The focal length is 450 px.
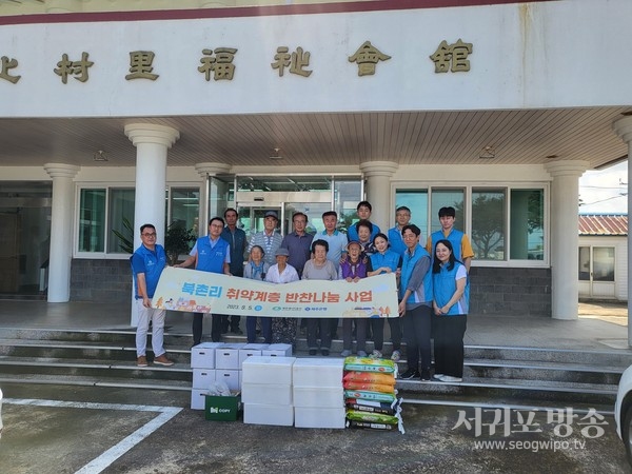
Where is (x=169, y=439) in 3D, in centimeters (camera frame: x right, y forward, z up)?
(-126, 387, -173)

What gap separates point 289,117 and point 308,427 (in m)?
3.87

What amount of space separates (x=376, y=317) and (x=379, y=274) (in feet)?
1.71

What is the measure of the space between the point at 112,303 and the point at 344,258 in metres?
6.38

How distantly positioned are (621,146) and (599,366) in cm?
381

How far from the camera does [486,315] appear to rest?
341 inches

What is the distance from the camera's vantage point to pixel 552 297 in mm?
8555

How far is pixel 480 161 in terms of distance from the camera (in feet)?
28.4

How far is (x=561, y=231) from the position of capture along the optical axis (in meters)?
8.27

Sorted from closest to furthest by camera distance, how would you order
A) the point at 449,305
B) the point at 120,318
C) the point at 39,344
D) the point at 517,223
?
the point at 449,305
the point at 39,344
the point at 120,318
the point at 517,223

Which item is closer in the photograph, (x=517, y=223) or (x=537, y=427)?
(x=537, y=427)

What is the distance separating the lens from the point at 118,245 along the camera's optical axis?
10211mm

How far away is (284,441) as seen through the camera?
3865 millimetres

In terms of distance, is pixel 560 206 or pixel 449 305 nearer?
pixel 449 305

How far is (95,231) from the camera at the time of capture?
1030 cm

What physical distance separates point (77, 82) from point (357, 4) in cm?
388

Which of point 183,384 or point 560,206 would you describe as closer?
point 183,384

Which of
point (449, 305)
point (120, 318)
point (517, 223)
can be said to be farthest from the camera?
point (517, 223)

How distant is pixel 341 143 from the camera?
7.43 m

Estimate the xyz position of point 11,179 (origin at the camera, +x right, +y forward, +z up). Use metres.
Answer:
(-6.89, 10.24, 1.30)

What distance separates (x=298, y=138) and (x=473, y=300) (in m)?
4.67

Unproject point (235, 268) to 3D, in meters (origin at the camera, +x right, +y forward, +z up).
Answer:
(-1.15, 6.47, -0.44)

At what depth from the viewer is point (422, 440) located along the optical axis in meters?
3.88
